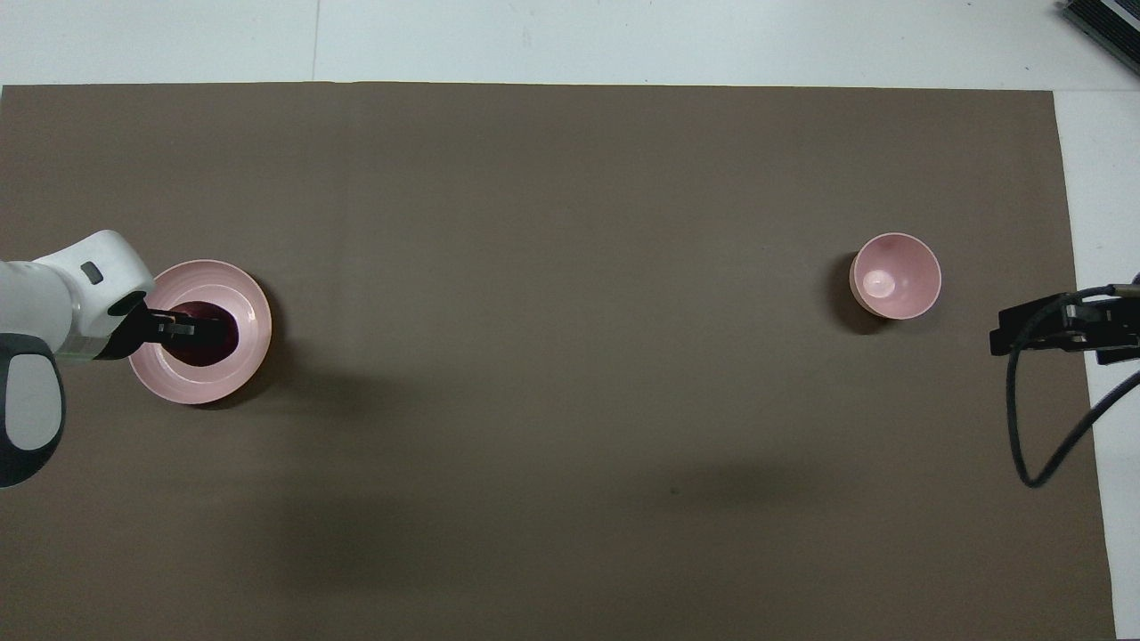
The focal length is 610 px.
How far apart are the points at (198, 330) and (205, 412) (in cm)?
27.6
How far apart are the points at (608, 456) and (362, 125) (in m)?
0.61
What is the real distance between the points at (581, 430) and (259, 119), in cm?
67.2
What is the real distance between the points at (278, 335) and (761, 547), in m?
0.74
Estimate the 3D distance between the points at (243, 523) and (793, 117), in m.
0.98
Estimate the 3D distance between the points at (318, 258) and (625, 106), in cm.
51.1
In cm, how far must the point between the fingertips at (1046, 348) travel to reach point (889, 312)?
34.6
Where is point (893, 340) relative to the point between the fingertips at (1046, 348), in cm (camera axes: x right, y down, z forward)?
6.0, 0.5, 36.0
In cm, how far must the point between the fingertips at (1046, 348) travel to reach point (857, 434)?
36.6
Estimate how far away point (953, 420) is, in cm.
86.5
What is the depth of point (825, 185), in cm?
91.3
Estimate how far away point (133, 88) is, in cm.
92.8
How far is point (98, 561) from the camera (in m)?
0.82
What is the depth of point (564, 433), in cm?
85.9
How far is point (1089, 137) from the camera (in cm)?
92.6
